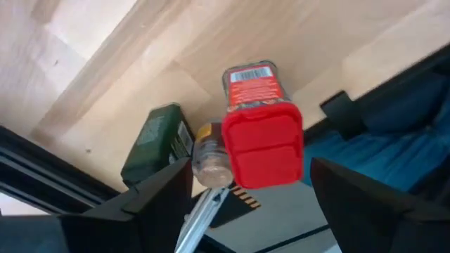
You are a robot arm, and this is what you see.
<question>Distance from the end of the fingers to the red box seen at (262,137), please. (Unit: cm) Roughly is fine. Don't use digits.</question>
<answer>three centimetres</answer>
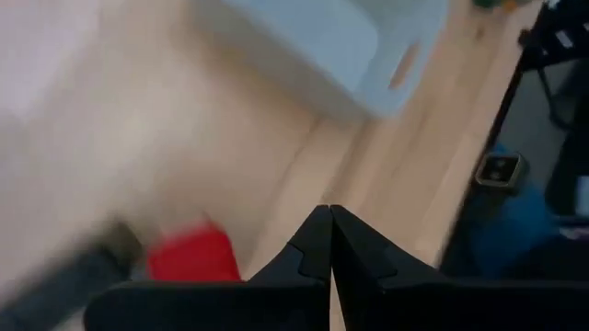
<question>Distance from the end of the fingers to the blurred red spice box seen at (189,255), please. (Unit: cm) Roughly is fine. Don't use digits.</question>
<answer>ten centimetres</answer>
